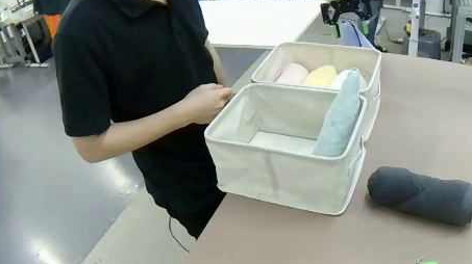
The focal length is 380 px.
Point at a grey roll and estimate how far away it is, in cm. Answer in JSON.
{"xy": [447, 202], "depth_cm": 62.6}
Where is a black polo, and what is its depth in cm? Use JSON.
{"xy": [132, 54], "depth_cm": 67.1}
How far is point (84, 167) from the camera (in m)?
2.360
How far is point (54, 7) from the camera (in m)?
3.038
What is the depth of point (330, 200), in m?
0.688
